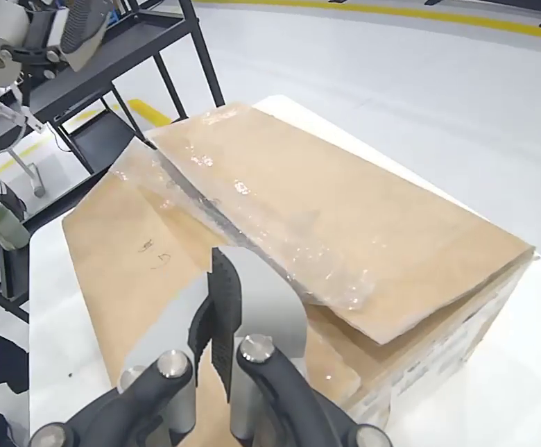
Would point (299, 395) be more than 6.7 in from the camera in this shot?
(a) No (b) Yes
(a)
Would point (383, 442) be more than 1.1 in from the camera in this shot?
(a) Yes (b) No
(a)
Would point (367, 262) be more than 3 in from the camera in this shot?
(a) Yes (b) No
(a)
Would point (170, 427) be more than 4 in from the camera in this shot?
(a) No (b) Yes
(a)
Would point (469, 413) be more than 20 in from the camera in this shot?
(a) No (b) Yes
(a)
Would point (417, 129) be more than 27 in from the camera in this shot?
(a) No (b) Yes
(b)
